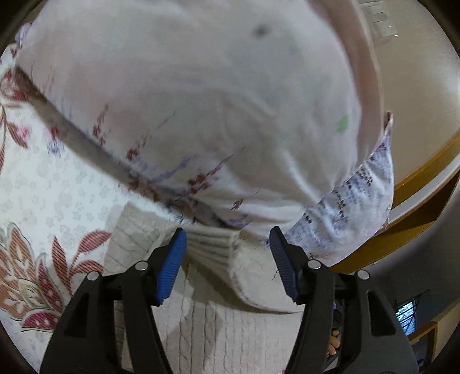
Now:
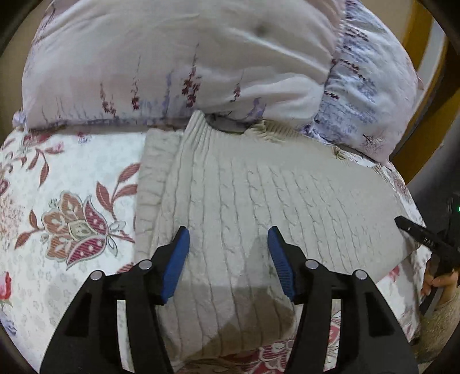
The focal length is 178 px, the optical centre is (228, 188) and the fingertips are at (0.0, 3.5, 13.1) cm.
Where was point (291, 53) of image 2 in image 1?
[307, 190]
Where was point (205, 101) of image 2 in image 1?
[202, 198]
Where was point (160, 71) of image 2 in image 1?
[183, 148]
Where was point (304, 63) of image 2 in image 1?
[309, 198]
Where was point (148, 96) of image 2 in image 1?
[150, 159]
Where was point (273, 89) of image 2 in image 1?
[268, 214]
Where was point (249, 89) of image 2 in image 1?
[249, 206]
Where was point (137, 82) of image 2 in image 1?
[148, 138]
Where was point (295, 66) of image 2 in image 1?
[300, 198]
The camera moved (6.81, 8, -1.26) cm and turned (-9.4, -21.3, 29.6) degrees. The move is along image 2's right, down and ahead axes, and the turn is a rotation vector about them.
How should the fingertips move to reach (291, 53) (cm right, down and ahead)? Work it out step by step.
In image 1: (307, 190)
Lens distortion: too large to triangulate
Depth by eye ~ 17.6 cm
Right of the camera ~ 8.3 cm
Down from the camera ~ -18.0 cm
Offset = (right, down, depth) - fingertips = (8.3, -18.0, 17.6) - (0.0, 3.5, 13.1) = (8.3, -21.5, 4.5) cm
Would the fingertips close on that exact spot? no
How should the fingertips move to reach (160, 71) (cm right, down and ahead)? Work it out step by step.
In image 1: (183, 148)
Lens distortion: too large to triangulate
Depth by eye ~ 14.8 cm
Right of the camera ~ -7.2 cm
Down from the camera ~ -12.4 cm
Offset = (right, down, depth) - fingertips = (-7.2, -12.4, 14.8) - (0.0, 3.5, 13.1) = (-7.2, -15.9, 1.7) cm
Would the fingertips close on that exact spot? no
